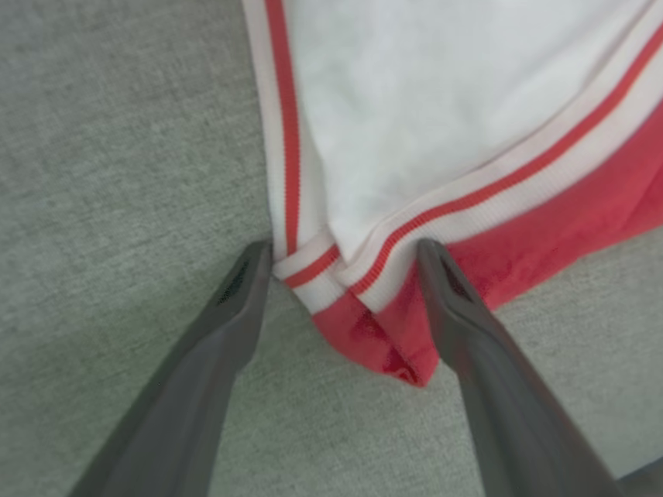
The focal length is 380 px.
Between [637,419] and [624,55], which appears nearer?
[624,55]

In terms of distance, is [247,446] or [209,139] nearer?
[209,139]

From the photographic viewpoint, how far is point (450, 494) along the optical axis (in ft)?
0.452

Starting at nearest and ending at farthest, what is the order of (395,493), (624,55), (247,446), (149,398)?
1. (149,398)
2. (624,55)
3. (247,446)
4. (395,493)

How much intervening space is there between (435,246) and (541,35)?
54 millimetres

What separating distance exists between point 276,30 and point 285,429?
10.5 centimetres

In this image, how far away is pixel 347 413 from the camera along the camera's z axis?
115 millimetres

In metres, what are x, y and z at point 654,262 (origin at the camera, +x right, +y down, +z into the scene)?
(0.095, 0.004, 0.109)

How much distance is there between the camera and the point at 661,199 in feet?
0.323

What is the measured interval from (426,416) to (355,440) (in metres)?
0.023

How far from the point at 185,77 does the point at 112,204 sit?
3.2 centimetres

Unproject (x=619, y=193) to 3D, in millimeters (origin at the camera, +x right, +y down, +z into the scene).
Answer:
(73, -14, 95)

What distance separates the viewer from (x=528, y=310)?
0.355ft

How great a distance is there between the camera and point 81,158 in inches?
2.99

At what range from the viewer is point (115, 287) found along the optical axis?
0.287ft

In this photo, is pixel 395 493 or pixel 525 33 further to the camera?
pixel 395 493

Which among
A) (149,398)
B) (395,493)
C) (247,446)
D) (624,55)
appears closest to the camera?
(149,398)

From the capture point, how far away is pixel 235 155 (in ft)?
0.263

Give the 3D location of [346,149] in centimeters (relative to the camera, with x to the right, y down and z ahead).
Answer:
(0.3, -2.2, 8.4)

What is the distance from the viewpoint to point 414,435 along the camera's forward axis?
0.125 metres

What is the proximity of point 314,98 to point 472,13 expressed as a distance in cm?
3.7

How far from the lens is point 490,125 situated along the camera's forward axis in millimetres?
88

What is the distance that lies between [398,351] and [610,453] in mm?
112
